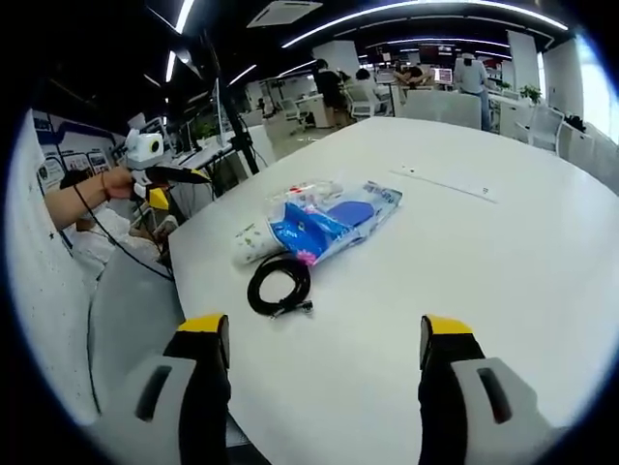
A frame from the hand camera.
The point at (x=170, y=271) has a depth from the camera of 41 cm.
The point at (x=404, y=159) and the point at (x=431, y=243) are 34 cm apart.
From the camera, the point at (x=341, y=165) is more distant than the point at (x=291, y=398) by 43 cm.
